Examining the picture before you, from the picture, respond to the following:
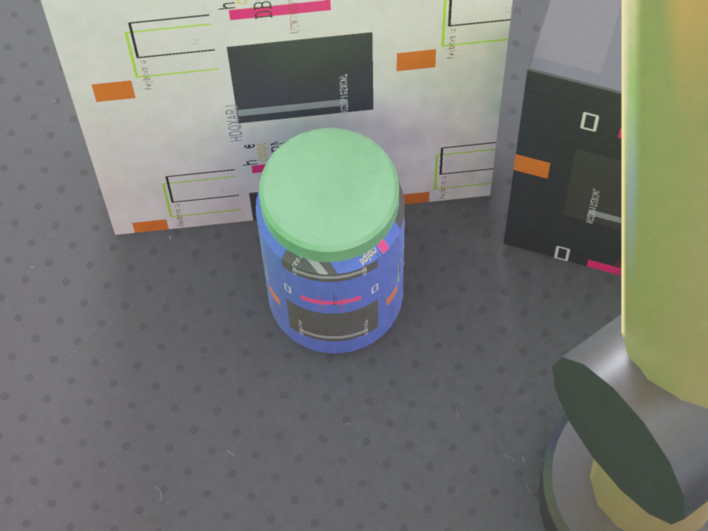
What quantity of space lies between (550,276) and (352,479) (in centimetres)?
15.1

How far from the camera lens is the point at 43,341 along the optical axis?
0.90m

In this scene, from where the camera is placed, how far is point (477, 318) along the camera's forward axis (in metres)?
0.90

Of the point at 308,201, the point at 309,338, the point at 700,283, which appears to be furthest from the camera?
the point at 309,338

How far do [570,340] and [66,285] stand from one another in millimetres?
264

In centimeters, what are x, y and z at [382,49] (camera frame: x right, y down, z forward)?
(1.3, -9.8, 78.7)

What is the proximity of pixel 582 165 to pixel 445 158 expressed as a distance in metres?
0.09

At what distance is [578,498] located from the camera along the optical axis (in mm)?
822

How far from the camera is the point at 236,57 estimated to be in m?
0.78

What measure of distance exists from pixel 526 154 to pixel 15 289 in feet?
0.92

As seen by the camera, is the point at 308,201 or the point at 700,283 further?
the point at 308,201

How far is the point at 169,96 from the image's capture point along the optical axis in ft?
2.64

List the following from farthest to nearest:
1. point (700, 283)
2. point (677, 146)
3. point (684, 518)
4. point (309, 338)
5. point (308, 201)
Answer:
point (309, 338) > point (308, 201) > point (684, 518) > point (700, 283) > point (677, 146)

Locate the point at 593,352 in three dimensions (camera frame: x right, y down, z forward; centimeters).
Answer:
(9.4, 3.4, 68.6)

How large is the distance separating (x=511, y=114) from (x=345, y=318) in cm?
17.5

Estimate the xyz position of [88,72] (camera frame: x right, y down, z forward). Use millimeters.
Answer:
(-119, -86, 778)

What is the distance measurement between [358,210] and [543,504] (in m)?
0.17

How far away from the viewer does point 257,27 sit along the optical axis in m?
0.76

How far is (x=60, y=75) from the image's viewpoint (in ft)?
3.17

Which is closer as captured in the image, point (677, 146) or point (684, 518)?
point (677, 146)

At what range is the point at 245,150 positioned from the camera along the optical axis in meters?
0.86

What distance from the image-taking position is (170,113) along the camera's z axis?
0.82 m

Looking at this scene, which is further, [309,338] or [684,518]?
[309,338]
